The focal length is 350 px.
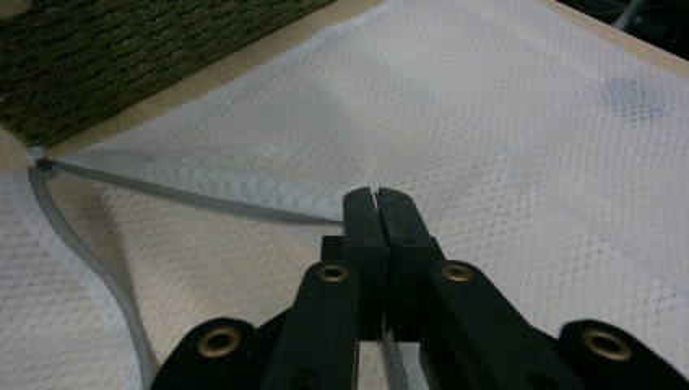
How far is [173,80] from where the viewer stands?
0.278 meters

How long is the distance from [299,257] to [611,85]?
11.16 inches

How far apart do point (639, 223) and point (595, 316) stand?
0.074 m

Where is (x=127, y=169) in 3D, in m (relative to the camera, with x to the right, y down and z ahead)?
(-0.136, -0.016, 0.221)

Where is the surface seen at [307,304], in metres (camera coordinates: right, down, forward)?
(-0.006, 0.020, 0.063)

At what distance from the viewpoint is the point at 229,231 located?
21.2 centimetres

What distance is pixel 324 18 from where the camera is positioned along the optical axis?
0.328 meters

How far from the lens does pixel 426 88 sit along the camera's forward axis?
10.92 inches

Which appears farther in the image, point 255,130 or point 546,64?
point 546,64

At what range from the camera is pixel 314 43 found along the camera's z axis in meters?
0.304

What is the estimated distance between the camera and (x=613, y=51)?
0.304 metres

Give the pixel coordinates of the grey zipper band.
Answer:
(195,195)

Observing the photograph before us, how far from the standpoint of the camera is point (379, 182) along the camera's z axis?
9.16 inches

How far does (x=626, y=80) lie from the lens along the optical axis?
286mm

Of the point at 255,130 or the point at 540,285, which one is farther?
the point at 255,130

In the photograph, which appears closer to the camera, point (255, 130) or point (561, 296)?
point (561, 296)

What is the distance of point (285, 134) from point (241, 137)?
3.1 cm

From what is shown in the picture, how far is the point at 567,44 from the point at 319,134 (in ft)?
0.784

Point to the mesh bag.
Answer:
[502,147]
